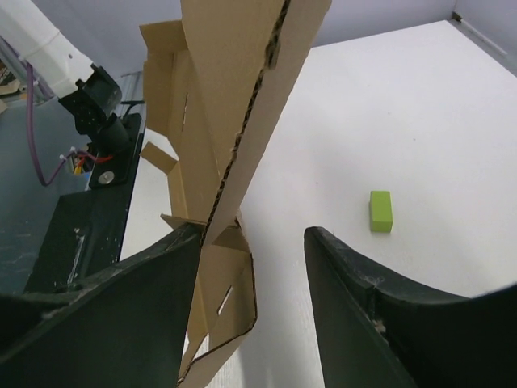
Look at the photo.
Operator: Jaw opening for the small yellow-green block?
Robot: My estimate is 2.7 cm.
Operator: Length of the small yellow-green block?
Robot: I'd say 5.5 cm.
Operator: Need depth of the small yellow-green block from the camera.
Robot: About 40.0 cm from the camera.
